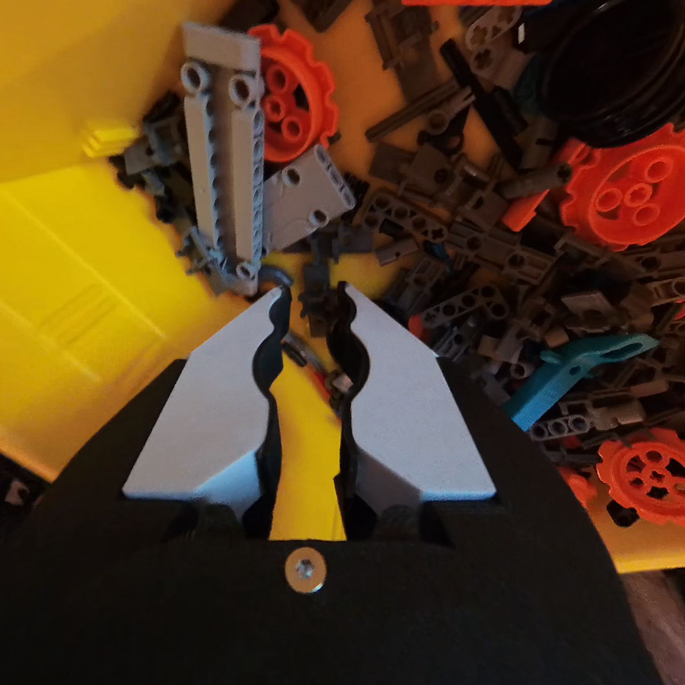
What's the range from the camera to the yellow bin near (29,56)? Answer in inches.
2.6 in.
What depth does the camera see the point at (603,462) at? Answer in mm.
176 mm.
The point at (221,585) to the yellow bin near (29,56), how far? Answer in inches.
4.2 in.
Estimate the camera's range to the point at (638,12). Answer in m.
0.085 m.
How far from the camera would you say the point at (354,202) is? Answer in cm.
12.1 cm.
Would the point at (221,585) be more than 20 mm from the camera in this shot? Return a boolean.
True
